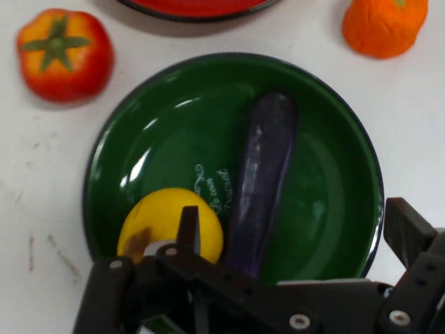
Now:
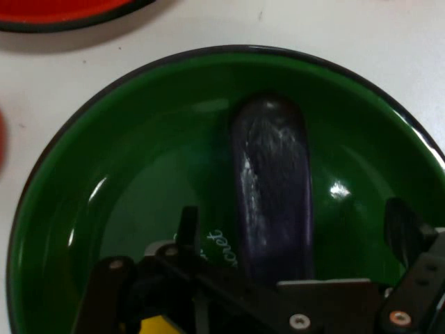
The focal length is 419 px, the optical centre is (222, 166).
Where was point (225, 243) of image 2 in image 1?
[227, 179]
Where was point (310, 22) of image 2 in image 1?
[319, 60]
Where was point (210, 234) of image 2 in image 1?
[219, 170]
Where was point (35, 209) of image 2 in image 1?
[122, 118]
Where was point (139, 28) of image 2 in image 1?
[213, 34]
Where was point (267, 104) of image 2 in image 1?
[279, 96]
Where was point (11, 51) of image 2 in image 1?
[130, 25]
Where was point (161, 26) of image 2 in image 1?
[227, 37]
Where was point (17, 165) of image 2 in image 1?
[111, 94]
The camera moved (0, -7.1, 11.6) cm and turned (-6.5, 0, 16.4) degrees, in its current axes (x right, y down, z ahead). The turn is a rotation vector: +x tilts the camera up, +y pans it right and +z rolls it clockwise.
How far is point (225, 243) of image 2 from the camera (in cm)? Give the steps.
Match in image 1: (227, 179)
Lens distortion: small
Without the rotation = (227, 179) rotated by (6.5, 0, -16.4) degrees = (224, 130)
Disparity in y = 130 - 243 = -113 px
Pixels from centre = 130 - 166 = -36 px
Depth = (focal length * move down - pixels from centre * move ahead) / disparity = (419 * (-7.1) - (-36) * 11.6) / (-113) = (-2974.9 - (-417.6)) / (-113) = -2557.3 / (-113) = 22.6 cm
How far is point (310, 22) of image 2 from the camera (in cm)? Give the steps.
Match in image 1: (319, 60)
Lens distortion: small
Without the rotation = (319, 60) rotated by (6.5, 0, -16.4) degrees = (281, -16)
Disparity in y = -16 - 22 = -38 px
Pixels from centre = -16 - 166 = -182 px
Depth = (focal length * move down - pixels from centre * move ahead) / disparity = (419 * (-7.1) - (-182) * 11.6) / (-38) = (-2974.9 - (-2111.2)) / (-38) = -863.7 / (-38) = 22.7 cm
